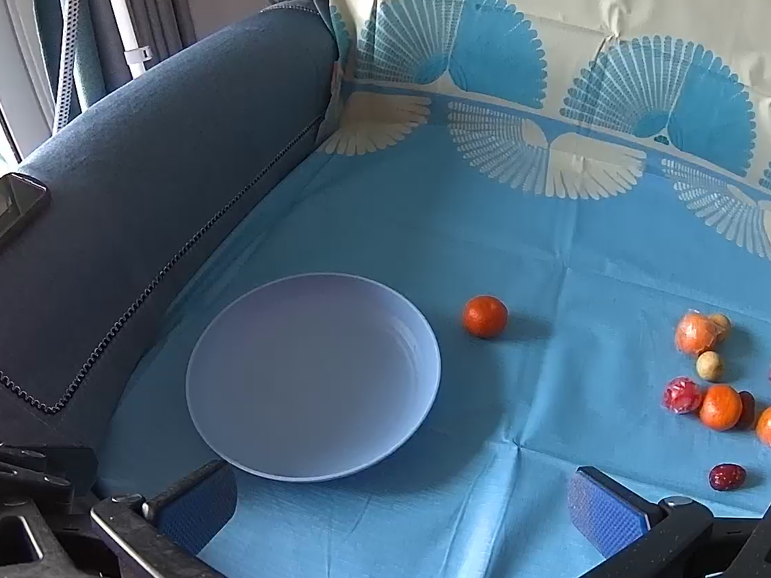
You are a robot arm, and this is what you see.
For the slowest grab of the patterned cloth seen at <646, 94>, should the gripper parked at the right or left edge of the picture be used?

Left

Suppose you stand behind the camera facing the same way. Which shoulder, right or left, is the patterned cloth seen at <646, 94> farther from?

Left

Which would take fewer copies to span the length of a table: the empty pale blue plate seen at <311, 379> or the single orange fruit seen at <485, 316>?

The empty pale blue plate

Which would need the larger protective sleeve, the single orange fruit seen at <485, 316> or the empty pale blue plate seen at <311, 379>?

The empty pale blue plate

